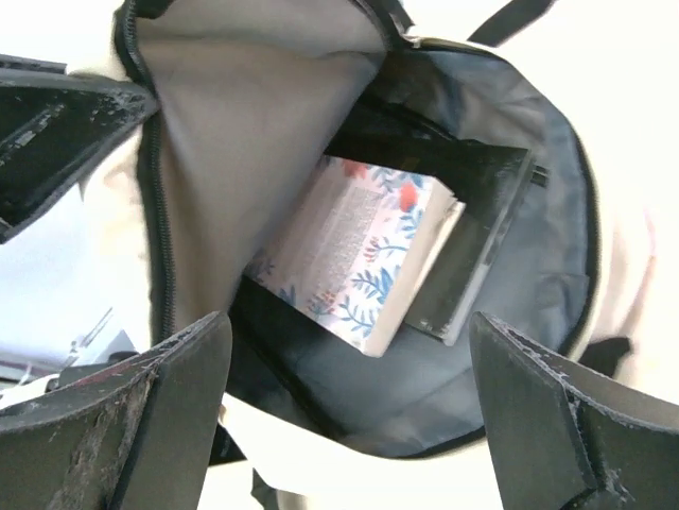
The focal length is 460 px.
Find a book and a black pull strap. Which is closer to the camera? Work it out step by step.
Book: at (348, 257), depth ≈ 34.7 cm
Black pull strap: at (504, 29), depth ≈ 41.7 cm
Comparison: 34.7 < 41.7
Answer: book
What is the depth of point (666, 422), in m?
0.065
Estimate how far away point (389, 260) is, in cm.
31.9
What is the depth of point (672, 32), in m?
0.329
